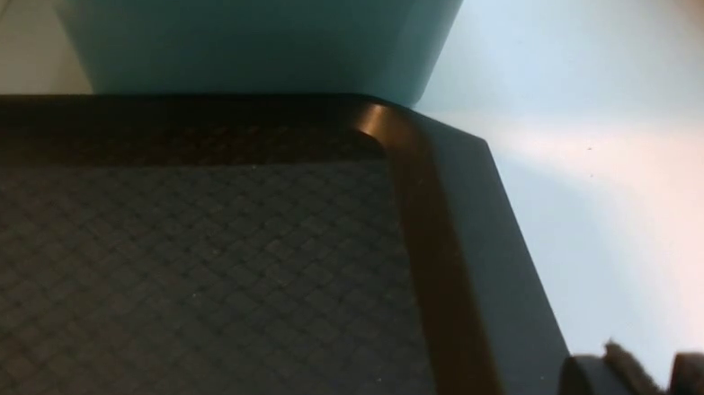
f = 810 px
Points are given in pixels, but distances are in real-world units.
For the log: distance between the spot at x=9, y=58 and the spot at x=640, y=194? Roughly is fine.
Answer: 33 cm
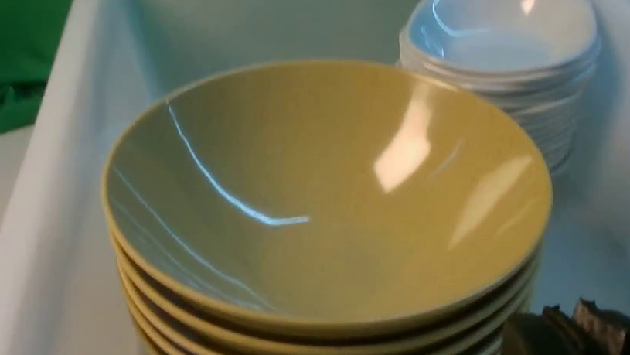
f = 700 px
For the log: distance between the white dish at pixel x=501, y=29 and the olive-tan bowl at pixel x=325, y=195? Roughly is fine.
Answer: 20 cm
